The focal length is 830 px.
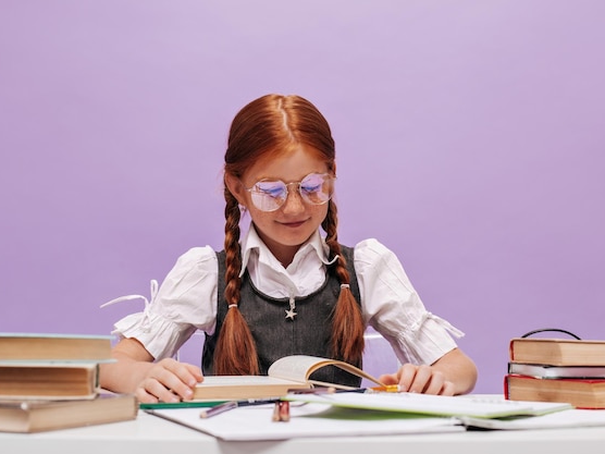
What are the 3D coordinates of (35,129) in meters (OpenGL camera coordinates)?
(-0.73, 0.27, -2.24)

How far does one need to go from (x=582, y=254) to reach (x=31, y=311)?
1.54 m

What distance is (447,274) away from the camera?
237 cm

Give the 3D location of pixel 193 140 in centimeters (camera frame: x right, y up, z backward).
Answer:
(-31, 24, -231)

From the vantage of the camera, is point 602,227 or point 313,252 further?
point 602,227

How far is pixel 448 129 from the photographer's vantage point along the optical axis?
2432mm

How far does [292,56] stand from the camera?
2390 millimetres

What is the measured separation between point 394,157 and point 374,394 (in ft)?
5.37

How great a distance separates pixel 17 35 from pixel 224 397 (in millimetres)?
1737

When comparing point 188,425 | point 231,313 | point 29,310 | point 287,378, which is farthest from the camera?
point 29,310

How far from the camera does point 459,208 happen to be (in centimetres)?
240

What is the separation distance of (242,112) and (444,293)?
1.03m

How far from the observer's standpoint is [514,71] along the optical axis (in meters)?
2.47

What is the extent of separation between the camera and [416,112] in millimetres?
2429

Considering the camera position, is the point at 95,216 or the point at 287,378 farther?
the point at 95,216

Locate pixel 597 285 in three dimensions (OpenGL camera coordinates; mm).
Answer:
(847, -168, -2388)

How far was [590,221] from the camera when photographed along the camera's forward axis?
2.42 meters

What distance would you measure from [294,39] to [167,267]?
0.75m

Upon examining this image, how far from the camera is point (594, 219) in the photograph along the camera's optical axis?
2.43 metres

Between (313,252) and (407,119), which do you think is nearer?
(313,252)

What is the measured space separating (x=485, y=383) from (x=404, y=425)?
1.75 metres

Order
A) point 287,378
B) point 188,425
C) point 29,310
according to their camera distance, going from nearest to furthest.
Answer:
point 188,425
point 287,378
point 29,310

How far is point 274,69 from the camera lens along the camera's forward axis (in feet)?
7.76
